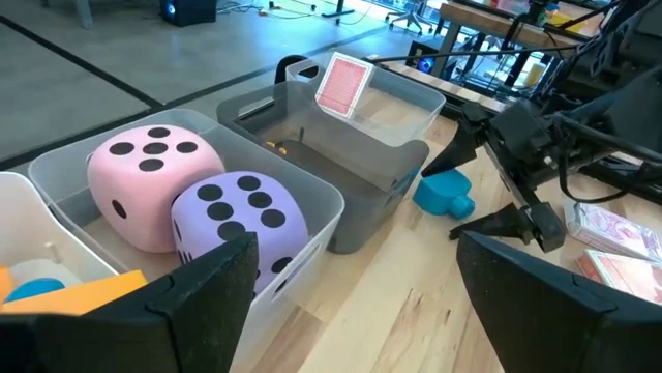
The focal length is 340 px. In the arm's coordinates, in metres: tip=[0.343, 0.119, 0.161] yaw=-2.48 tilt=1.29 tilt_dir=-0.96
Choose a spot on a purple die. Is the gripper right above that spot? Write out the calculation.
Purple die: at (239, 222)
Spot straight below the gripper: below the picture
Error right in the picture ≈ -0.058 m
Error up in the picture ≈ 0.085 m
Picture right, in the arm's axes = (cos(yaw), sin(yaw)) = (cos(-2.48), sin(-2.48)) = (-0.789, -0.614)
Picture up, in the arm's axes = (-sin(yaw), cos(yaw)) = (0.614, -0.789)
Move = error right × picture right + error up × picture up = -0.058 × (-0.789, -0.614) + 0.085 × (0.614, -0.789) = (0.098, -0.031) m
Target = tip + move = (0.343, 0.119) + (0.098, -0.031) = (0.441, 0.088) m
Distance to move = √(0.098² + (-0.031)²) = 0.103 m
Lined up (within 0.02 m)? 0.103 ≥ 0.02, so no
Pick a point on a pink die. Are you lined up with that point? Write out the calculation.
Pink die: at (156, 187)
Spot straight below the gripper: below the picture
Error right in the picture ≈ -0.123 m
Error up in the picture ≈ 0.115 m
Picture right, in the arm's axes = (cos(yaw), sin(yaw)) = (cos(-2.48), sin(-2.48)) = (-0.789, -0.614)
Picture up, in the arm's axes = (-sin(yaw), cos(yaw)) = (0.614, -0.789)
Move = error right × picture right + error up × picture up = -0.123 × (-0.789, -0.614) + 0.115 × (0.614, -0.789) = (0.168, -0.015) m
Target = tip + move = (0.343, 0.119) + (0.168, -0.015) = (0.511, 0.104) m
Distance to move = √(0.168² + (-0.015)²) = 0.169 m
Lined up (within 0.02 m)? 0.169 ≥ 0.02, so no
